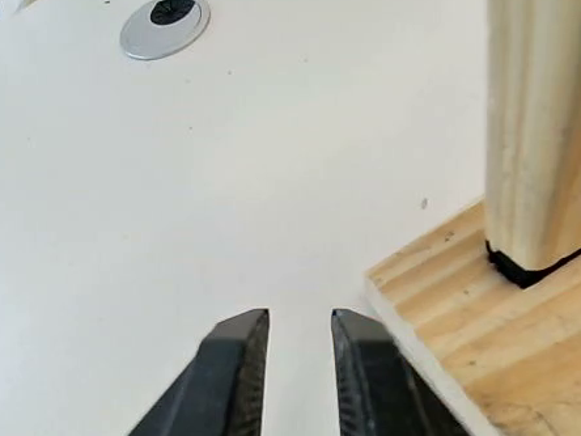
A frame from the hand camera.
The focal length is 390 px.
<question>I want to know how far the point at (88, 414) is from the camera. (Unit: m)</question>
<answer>0.138 metres</answer>
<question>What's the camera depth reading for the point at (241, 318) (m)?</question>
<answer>0.084 metres</answer>
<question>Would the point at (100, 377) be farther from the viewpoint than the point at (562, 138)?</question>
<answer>yes</answer>
